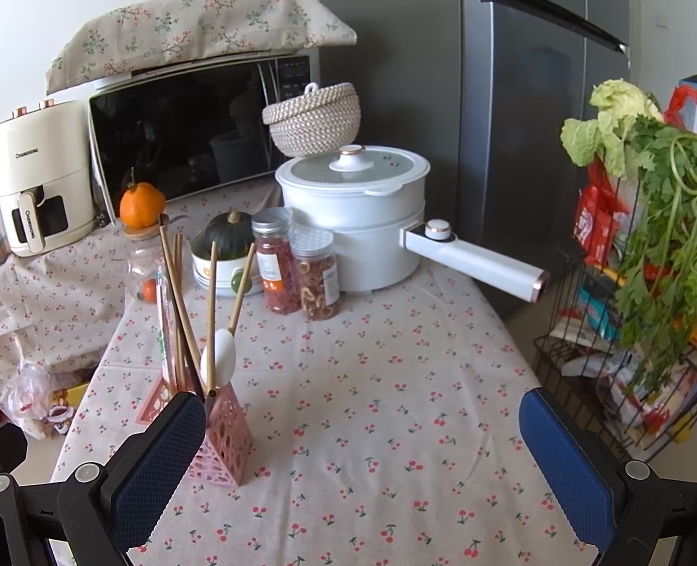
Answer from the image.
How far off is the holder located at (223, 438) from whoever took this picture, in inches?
11.7in.

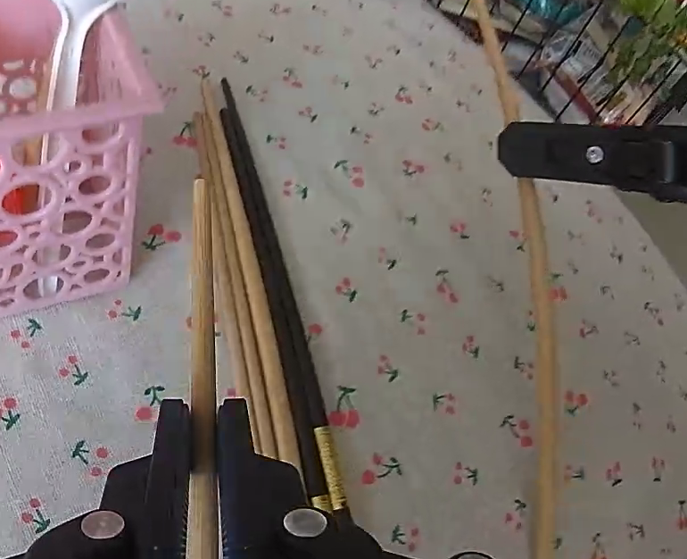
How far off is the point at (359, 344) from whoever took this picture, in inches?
9.3in.

